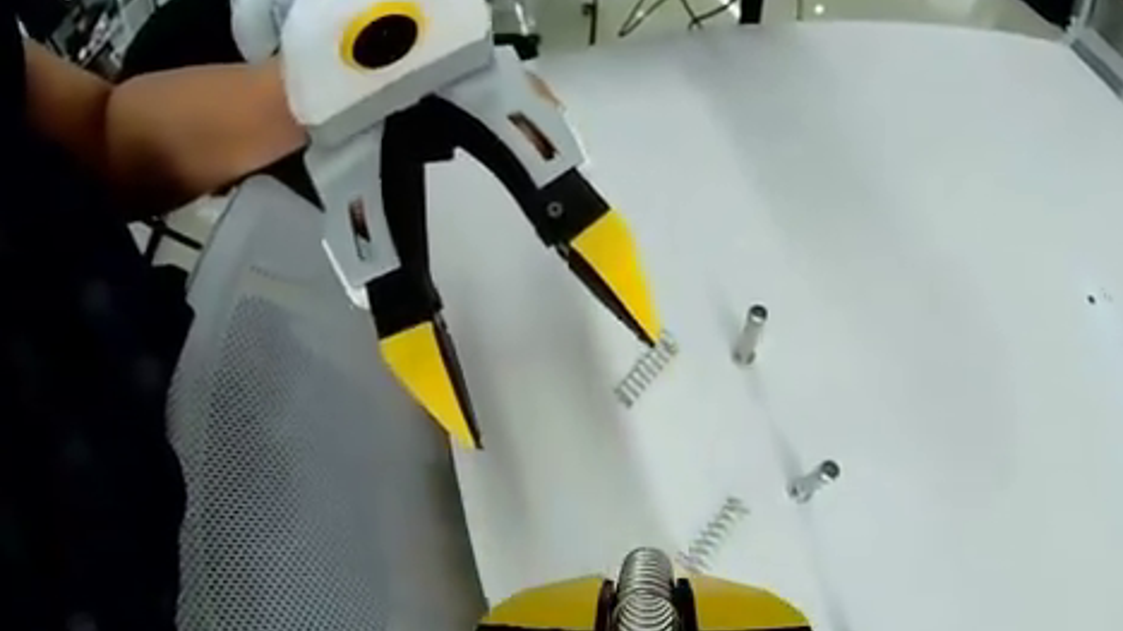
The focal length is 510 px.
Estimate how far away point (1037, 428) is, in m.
0.300
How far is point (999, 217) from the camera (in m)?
0.392
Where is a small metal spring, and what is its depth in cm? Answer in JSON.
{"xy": [646, 368], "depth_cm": 34.1}
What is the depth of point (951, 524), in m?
0.278
